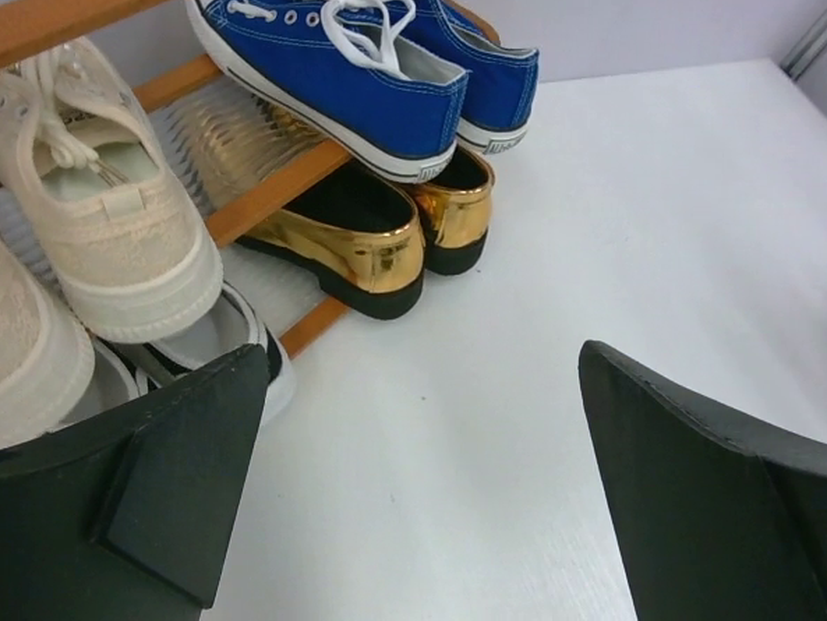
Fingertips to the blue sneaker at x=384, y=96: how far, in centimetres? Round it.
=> 24 centimetres
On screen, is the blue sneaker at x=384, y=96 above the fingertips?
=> yes
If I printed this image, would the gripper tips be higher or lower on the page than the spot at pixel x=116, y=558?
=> higher
